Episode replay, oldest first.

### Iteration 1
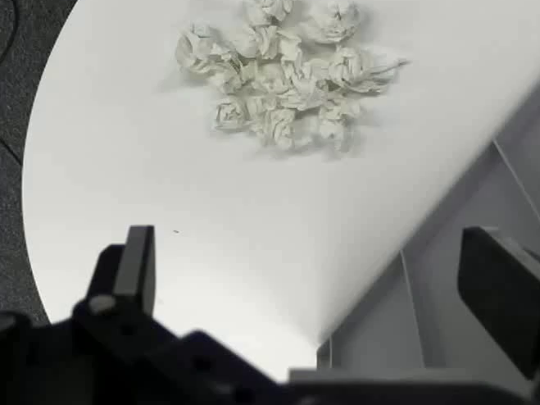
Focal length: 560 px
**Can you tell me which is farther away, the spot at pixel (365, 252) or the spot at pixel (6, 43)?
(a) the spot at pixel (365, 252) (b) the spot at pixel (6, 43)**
b

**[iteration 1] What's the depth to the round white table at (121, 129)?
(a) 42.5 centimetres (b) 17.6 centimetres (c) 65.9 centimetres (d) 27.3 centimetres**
c


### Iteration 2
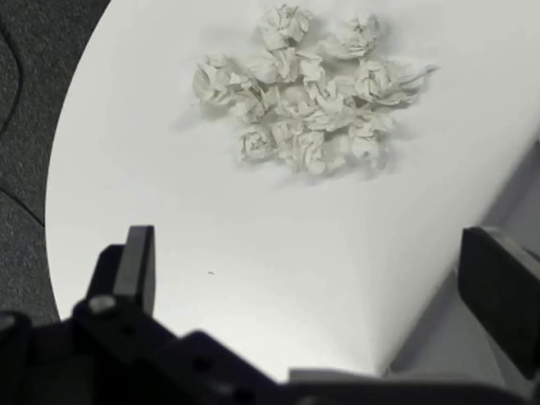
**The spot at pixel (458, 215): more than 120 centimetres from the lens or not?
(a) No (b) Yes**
a

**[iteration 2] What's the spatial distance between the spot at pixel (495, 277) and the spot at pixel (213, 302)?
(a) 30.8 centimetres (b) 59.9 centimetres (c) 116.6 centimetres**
b

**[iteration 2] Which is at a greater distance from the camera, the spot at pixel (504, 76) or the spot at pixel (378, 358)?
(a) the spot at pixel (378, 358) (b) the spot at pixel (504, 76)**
a


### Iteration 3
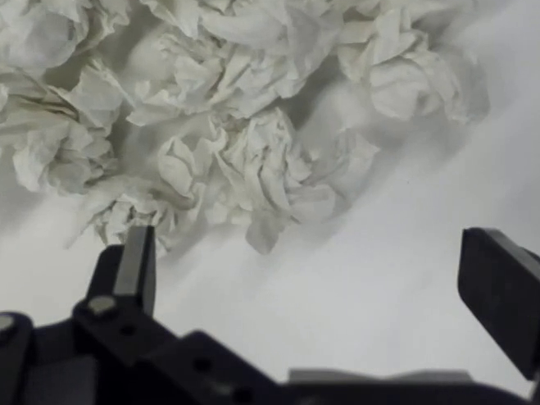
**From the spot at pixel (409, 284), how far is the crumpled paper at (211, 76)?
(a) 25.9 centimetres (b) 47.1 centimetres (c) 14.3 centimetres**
c

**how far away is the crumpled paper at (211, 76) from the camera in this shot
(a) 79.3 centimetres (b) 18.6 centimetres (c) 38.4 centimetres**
b

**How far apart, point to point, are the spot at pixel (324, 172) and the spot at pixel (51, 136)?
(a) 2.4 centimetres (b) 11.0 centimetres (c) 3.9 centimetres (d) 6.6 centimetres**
b


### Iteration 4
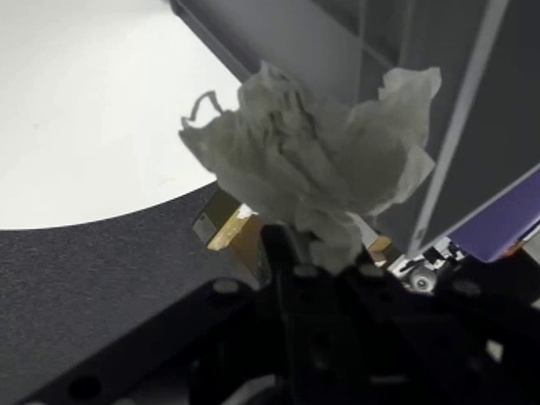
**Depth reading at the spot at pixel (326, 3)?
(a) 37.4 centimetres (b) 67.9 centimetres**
a

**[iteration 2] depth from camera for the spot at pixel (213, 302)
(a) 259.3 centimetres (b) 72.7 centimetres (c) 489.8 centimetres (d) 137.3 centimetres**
b

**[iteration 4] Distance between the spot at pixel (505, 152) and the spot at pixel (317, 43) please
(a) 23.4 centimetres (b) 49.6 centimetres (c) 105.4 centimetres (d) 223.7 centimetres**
a

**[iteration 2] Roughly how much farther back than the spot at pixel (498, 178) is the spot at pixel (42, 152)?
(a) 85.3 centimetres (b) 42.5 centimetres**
a

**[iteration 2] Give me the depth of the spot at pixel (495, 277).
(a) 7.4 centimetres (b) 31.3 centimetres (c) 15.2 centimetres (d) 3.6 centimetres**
c

